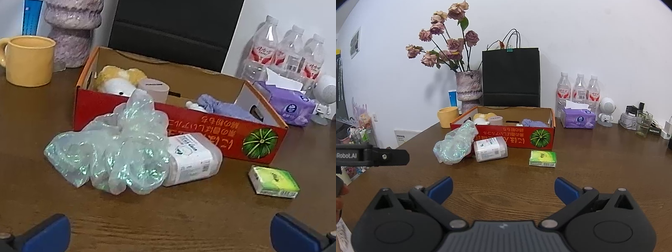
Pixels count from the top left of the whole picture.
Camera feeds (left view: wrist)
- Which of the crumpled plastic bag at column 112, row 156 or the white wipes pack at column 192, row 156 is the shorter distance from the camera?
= crumpled plastic bag
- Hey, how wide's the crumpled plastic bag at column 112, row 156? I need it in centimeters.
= 13.3
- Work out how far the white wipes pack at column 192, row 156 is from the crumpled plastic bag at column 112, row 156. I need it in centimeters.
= 11.1
